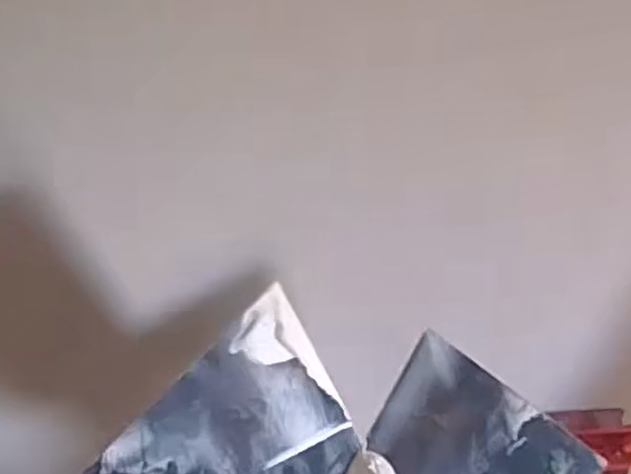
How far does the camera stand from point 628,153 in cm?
36.1

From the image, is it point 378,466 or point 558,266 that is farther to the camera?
point 558,266

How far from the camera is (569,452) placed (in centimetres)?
32.4

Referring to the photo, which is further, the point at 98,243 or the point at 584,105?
the point at 98,243

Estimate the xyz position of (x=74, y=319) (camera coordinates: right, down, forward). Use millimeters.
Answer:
(-153, 53, 472)

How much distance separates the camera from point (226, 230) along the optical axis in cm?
43.9

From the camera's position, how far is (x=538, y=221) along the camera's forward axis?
39.7 centimetres

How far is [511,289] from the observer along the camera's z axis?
420 mm

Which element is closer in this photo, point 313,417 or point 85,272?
point 313,417

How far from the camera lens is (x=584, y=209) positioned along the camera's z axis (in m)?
0.384

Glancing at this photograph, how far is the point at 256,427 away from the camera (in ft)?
0.948

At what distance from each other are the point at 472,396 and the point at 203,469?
0.129 metres

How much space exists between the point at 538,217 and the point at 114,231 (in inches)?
9.22

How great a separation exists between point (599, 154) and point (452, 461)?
16.9cm

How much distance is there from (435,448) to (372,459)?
3.0 cm

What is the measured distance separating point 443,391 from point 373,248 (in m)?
0.125

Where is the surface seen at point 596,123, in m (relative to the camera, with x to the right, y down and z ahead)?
(0.140, -0.056, 0.369)

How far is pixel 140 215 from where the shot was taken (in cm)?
42.2

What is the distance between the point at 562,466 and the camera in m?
0.324

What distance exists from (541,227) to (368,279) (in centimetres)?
10.5

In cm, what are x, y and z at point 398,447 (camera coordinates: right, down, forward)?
(3.9, 9.9, 33.7)

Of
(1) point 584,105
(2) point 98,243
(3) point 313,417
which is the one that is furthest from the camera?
(2) point 98,243

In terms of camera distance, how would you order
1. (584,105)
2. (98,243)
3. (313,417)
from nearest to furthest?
1. (313,417)
2. (584,105)
3. (98,243)
